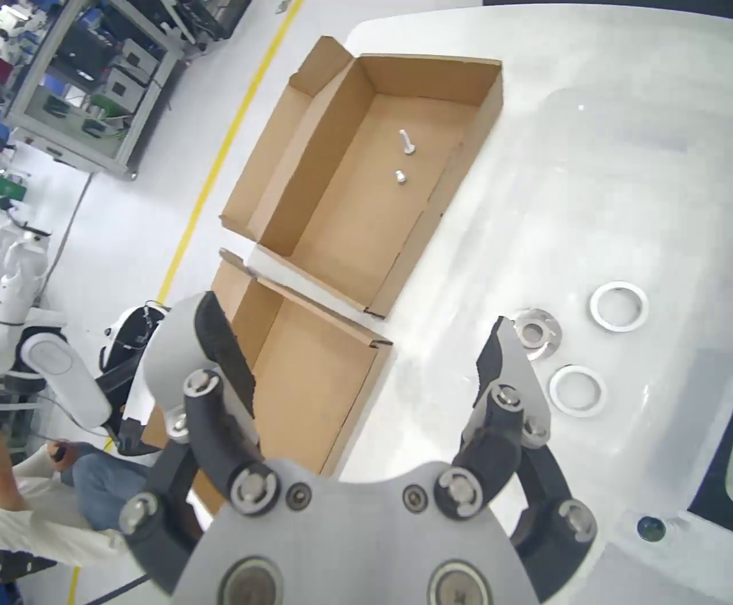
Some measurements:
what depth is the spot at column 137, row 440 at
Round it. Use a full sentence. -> The spot at column 137, row 440 lies at roughly 119 centimetres from the camera.
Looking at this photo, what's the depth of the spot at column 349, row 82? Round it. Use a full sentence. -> Measured from the camera, the spot at column 349, row 82 is 39 centimetres away.
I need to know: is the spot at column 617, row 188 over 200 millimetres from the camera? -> Yes
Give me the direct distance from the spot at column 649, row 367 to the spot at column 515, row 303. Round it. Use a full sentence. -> Taking depth into account, the spot at column 649, row 367 and the spot at column 515, row 303 are 13 centimetres apart.
